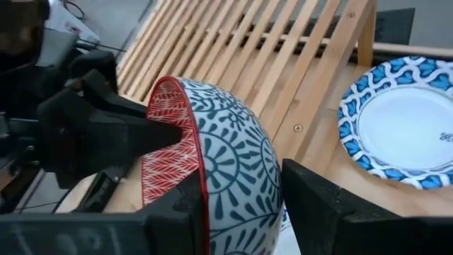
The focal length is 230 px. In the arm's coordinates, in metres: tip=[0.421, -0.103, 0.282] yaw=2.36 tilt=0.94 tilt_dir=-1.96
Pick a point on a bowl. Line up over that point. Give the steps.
Bowl: at (226, 166)
Going straight down, the gripper lands at: (251, 167)
Offset right in the image ≈ 0.003 m
Offset up in the image ≈ -0.008 m
Image right, in the arm's axes = (cos(yaw), sin(yaw)) = (cos(2.36), sin(2.36)) = (-0.710, 0.704)
Image up, in the arm's axes = (-sin(yaw), cos(yaw)) = (-0.704, -0.710)
Move = offset right * image right + offset up * image up = 0.003 * (-0.710, 0.704) + (-0.008) * (-0.704, -0.710) = (0.004, 0.008) m
New position = tip + move = (0.421, -0.103) + (0.004, 0.008) = (0.425, -0.095) m
Length of the move = sqrt(0.004^2 + 0.008^2) = 0.009 m
Lined up before moving (within 0.02 m)? 0.009 < 0.02, so yes
